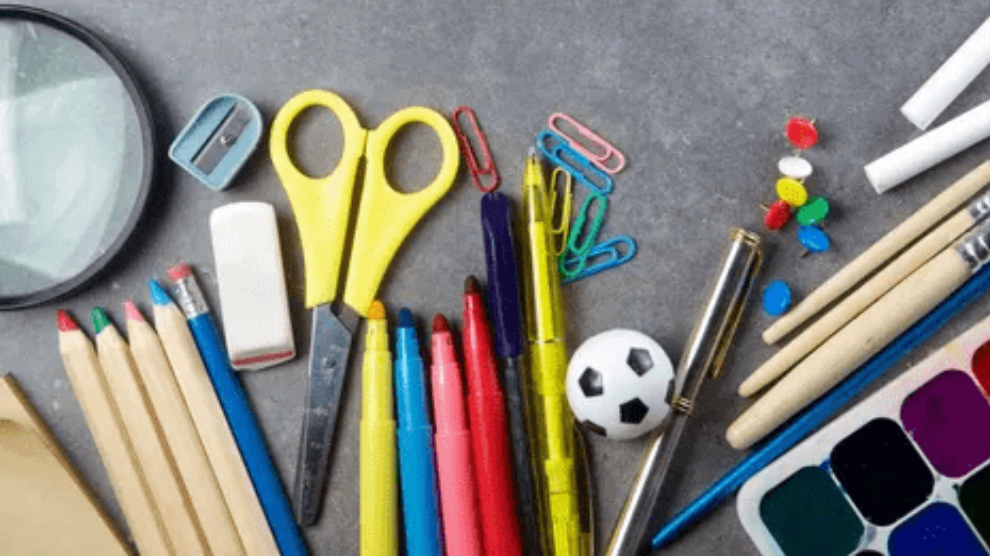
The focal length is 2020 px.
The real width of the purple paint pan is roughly 2.9cm.
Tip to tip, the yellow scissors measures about 13.2cm.
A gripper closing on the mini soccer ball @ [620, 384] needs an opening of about 3.3cm.
